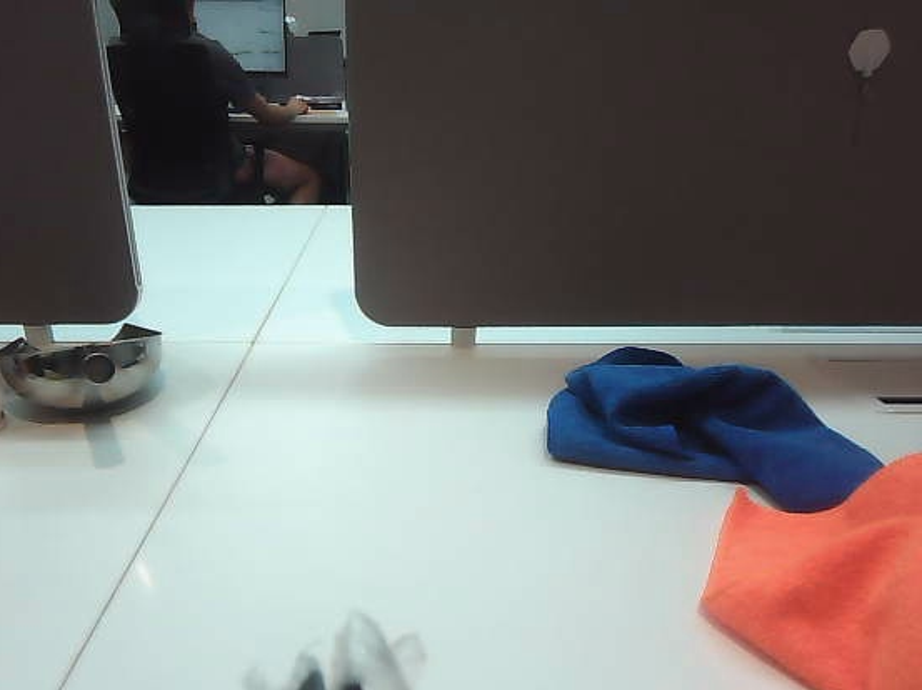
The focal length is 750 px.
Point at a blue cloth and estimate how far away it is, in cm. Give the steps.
Location: (697, 425)
Opposite edges: (705, 479), (729, 365)
Size in the image = √((729 - 705)² + (479 - 365)²) = 116 px
True size ≈ 7.9 cm
Depth = focal length · true size / size in the image = 750 · 7.9 / 116 = 51.1 cm
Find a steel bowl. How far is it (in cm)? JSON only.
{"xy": [79, 370], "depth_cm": 55.7}
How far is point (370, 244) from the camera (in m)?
0.665
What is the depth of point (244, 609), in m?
0.374
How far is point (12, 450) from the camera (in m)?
0.530
